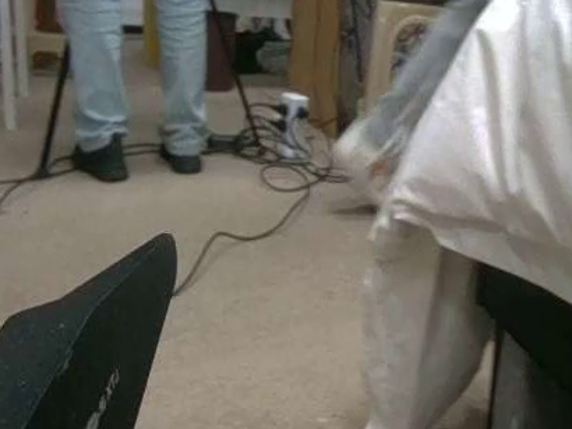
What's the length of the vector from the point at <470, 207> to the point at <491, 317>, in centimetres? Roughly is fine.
About 25 centimetres apart.
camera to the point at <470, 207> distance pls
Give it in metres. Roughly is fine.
Maybe 0.71 metres.
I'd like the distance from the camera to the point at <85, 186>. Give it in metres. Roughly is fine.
Estimated at 1.90 metres.
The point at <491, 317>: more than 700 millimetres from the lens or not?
yes
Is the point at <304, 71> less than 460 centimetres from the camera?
yes
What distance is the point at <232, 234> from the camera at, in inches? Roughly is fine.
About 65 inches from the camera.
